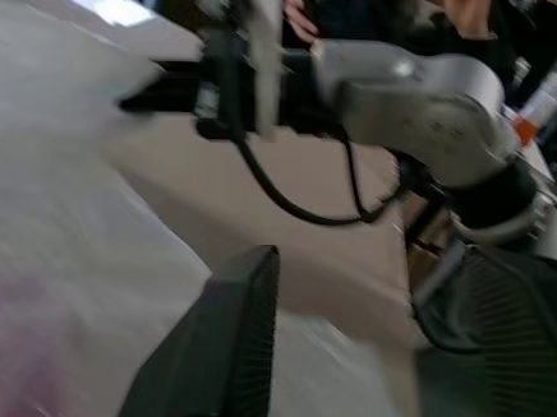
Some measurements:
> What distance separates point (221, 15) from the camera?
roughly 281 millimeters
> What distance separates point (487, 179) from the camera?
roughly 308 millimeters
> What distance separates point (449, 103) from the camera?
roughly 277 millimeters
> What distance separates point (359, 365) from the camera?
roughly 310 millimeters
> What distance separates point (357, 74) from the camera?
roughly 292 millimeters
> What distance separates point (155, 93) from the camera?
roughly 328 millimeters
